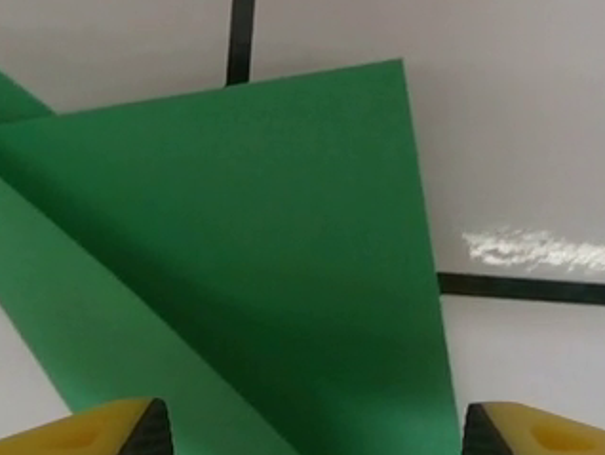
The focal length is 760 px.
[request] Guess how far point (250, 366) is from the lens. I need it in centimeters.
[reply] 11.9 centimeters
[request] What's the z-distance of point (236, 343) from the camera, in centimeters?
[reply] 11.9 centimeters
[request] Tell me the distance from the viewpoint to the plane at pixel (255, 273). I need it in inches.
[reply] 4.6 inches
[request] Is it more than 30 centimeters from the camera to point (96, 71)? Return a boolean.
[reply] false
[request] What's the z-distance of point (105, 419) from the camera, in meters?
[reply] 0.087 meters
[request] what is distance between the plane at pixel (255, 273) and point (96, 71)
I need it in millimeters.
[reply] 45 millimeters
